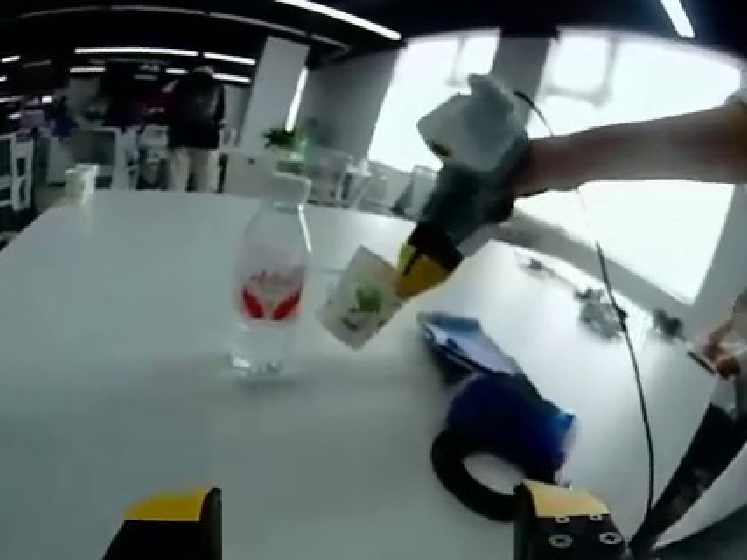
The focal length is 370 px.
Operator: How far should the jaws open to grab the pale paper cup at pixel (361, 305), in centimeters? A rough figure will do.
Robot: About 6 cm.
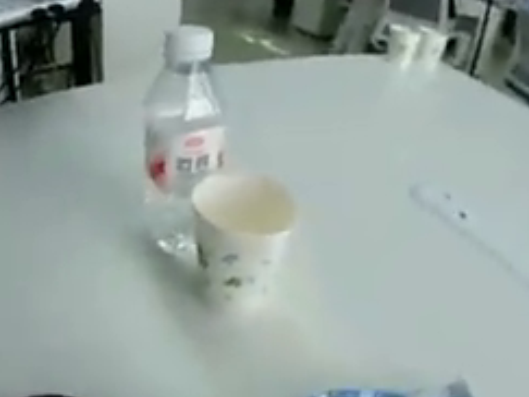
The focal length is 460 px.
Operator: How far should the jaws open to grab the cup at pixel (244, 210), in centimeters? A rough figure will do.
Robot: About 6 cm.
